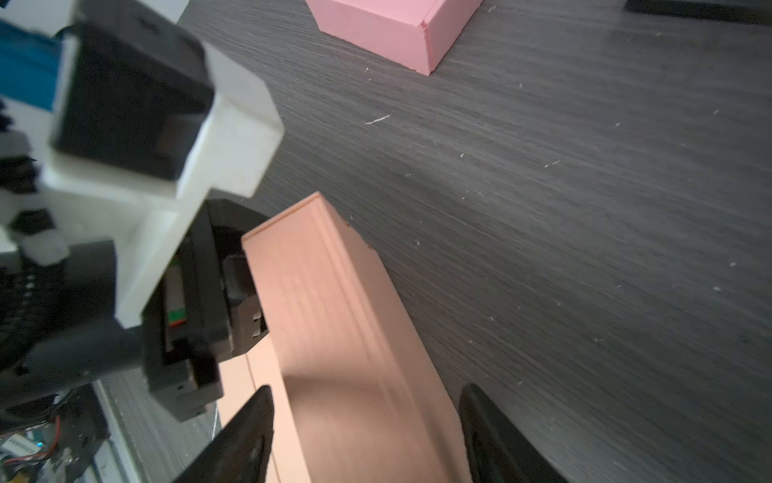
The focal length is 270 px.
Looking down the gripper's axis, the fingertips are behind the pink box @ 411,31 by 18.7 centimetres.
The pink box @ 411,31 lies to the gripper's right.
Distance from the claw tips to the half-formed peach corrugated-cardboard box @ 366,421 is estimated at 0.7 centimetres.
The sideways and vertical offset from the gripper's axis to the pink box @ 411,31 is 3.5 centimetres right and 13.0 centimetres up.
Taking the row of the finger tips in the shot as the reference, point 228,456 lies below it.
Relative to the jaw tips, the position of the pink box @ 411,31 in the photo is higher.
